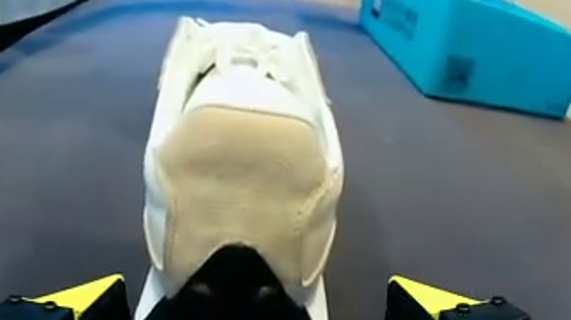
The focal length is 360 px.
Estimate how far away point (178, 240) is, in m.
0.106
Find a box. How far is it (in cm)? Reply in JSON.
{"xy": [472, 47], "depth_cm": 39.0}
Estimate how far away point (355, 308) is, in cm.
17.8
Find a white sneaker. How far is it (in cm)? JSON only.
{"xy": [243, 148], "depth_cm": 10.1}
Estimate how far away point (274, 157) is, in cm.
10.1
